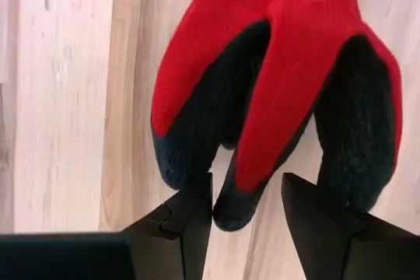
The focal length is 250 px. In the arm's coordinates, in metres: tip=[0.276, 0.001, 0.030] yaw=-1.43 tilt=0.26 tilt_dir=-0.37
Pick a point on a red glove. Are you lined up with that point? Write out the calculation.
Red glove: at (286, 85)
Spot straight below the gripper: (249, 185)
Error right in the image ≈ 0.005 m
Error up in the image ≈ 0.041 m
Image right, in the arm's axes = (cos(yaw), sin(yaw)) = (cos(-1.43), sin(-1.43)) = (0.140, -0.990)
Image up, in the arm's axes = (-sin(yaw), cos(yaw)) = (0.990, 0.140)
Move = error right · image right + error up · image up = 0.005 · (0.140, -0.990) + 0.041 · (0.990, 0.140) = (0.041, 0.001) m
New position = tip + move = (0.276, 0.001) + (0.041, 0.001) = (0.317, 0.002) m
Length of the move = √(0.041² + 0.001²) = 0.041 m
Lined up (within 0.02 m)? 0.041 ≥ 0.02, so no
